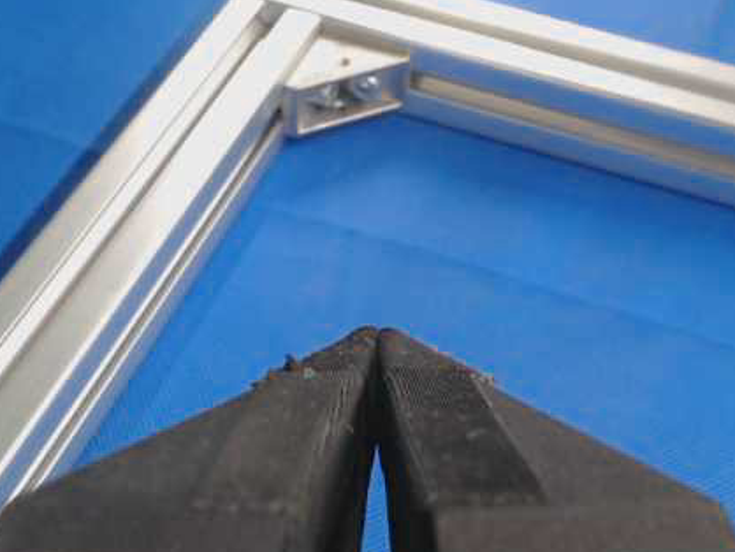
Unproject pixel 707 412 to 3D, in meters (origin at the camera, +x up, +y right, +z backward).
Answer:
(-0.035, 0.087, -0.285)

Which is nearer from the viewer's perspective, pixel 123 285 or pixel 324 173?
pixel 123 285

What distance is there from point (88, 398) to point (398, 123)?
14.2 centimetres

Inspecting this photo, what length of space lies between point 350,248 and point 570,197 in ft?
0.231

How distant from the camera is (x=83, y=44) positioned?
1.220 ft

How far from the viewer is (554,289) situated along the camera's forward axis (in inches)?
12.23

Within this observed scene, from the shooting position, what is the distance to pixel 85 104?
351mm

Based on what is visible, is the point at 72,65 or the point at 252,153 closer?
the point at 252,153

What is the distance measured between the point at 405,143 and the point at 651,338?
0.325 ft

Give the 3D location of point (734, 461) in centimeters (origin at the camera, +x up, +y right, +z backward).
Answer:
(-4.6, 9.1, -27.5)

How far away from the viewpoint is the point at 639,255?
32.2 cm

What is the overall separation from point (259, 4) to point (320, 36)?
0.021m

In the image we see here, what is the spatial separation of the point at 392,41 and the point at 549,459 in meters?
0.265

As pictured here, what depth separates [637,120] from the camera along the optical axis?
33.0 centimetres

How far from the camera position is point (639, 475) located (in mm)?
83

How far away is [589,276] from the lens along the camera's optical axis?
0.314 m

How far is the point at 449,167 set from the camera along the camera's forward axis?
34.2 centimetres

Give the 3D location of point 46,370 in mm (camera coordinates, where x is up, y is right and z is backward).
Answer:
(-21, -71, -245)

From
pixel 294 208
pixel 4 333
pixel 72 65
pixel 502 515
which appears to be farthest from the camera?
pixel 72 65

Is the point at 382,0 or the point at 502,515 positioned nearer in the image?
the point at 502,515

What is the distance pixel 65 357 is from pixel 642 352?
148 millimetres

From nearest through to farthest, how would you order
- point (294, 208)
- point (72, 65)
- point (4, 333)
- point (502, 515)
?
point (502, 515) < point (4, 333) < point (294, 208) < point (72, 65)

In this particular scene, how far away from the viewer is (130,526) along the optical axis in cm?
7.5
